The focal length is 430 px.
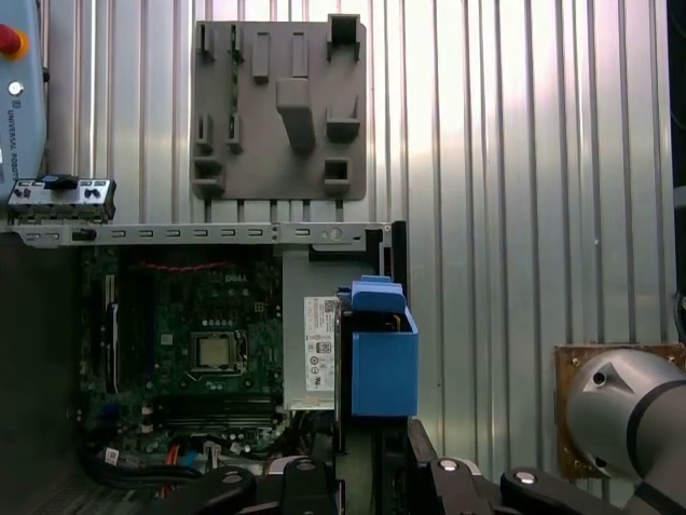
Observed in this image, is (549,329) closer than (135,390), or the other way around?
(135,390)

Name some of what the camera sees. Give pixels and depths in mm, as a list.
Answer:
- disk (383, 360): 128 mm
- grey power-supply box (318, 360): 352 mm

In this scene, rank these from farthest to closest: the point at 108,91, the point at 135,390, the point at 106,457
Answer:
1. the point at 108,91
2. the point at 135,390
3. the point at 106,457

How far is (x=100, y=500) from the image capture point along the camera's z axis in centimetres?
41.8

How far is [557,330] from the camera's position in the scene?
51.8 centimetres

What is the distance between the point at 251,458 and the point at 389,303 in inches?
16.51

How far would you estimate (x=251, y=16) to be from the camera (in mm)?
525

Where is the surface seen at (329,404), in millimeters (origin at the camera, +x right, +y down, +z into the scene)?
(-11, 121, 351)

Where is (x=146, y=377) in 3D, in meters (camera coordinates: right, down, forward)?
(-0.226, 0.137, 0.484)

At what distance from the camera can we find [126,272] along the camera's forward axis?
439mm

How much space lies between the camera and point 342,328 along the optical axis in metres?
0.136

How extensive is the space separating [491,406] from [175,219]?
44.4 cm

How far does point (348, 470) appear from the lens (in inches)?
5.21

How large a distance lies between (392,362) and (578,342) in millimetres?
482

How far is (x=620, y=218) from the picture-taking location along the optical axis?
20.73 inches

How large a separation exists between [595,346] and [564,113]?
0.288m

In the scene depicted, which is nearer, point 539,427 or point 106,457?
point 106,457

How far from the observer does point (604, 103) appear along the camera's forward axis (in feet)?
1.747
